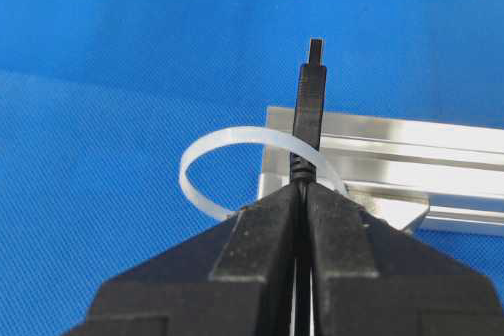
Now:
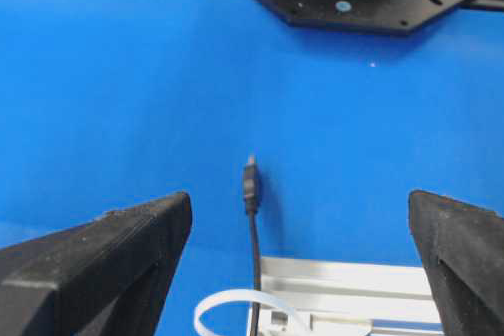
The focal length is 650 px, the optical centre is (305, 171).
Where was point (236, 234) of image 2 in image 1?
[243, 86]
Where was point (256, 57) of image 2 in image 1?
out of view
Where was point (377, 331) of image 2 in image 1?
[434, 212]
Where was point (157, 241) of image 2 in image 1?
on the gripper
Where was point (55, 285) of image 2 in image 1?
on the gripper
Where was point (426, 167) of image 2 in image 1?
[492, 13]
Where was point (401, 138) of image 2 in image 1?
out of view
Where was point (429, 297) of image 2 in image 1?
out of view
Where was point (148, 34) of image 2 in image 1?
out of view
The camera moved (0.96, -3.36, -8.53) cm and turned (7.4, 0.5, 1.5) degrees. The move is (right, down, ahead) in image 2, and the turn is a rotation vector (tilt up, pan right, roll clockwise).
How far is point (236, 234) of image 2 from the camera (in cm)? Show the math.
Same point in image 1: (243, 86)
Lens distortion: small
With the camera's turn undone = (243, 86) rotated by (-7.4, -0.5, -1.5) degrees = (237, 172)
Disparity in y = 172 - 234 = -62 px
Pixels from centre = 172 - 171 = 1 px
Depth = (focal length * move down - pixels from centre * move ahead) / disparity = (650 * (-3.36) - 1 * (-8.53)) / (-62) = (-2184 - (-8.53)) / (-62) = -2175.47 / (-62) = 35.1 cm
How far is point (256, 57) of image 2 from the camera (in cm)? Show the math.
Same point in image 1: out of view, so can't triangulate
Depth ~ 44.7 cm
